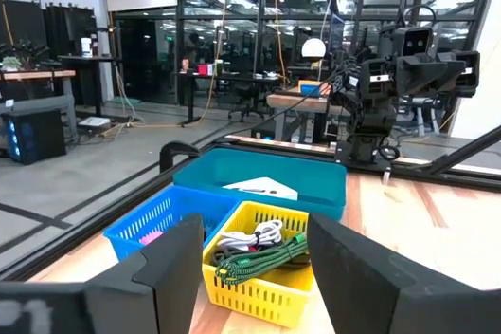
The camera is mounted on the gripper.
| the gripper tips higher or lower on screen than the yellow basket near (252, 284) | Higher. |
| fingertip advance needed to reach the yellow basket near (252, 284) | 0.13 metres. |
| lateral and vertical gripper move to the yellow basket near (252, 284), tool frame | Right 0.01 metres, down 0.13 metres. |
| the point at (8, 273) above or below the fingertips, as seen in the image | Below. |
